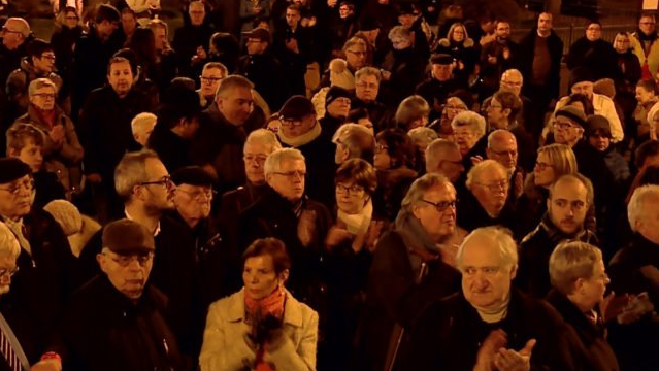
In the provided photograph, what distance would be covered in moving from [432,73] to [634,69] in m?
3.34

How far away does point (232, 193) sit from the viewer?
7.50 metres

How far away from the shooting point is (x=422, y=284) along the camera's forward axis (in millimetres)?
6262

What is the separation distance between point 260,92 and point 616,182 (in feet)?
14.5

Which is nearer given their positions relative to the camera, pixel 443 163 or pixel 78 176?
pixel 443 163

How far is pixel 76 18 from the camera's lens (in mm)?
14150

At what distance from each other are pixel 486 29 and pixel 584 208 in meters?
10.2

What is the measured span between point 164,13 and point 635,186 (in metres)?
20.5

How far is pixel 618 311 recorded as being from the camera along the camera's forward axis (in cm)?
609

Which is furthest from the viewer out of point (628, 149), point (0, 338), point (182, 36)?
point (182, 36)

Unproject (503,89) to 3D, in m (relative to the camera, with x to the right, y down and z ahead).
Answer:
(1.50, -0.83, 11.40)

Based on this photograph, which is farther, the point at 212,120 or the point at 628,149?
the point at 628,149

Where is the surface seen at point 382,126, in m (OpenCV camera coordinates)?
(0.43, -0.48, 10.84)

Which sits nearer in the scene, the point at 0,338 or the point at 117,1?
the point at 0,338

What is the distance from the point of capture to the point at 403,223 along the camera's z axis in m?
6.45

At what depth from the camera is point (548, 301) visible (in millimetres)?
5651

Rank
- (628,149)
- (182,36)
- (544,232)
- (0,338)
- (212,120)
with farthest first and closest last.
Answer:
(182,36)
(628,149)
(212,120)
(544,232)
(0,338)

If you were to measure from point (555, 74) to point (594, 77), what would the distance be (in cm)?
137

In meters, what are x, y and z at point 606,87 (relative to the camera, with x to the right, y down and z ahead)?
(2.45, -0.87, 11.76)

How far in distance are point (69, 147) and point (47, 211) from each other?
2.85 m

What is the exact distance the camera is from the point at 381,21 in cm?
1856

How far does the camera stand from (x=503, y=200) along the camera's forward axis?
7.69 meters

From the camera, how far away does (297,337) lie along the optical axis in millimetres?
5766
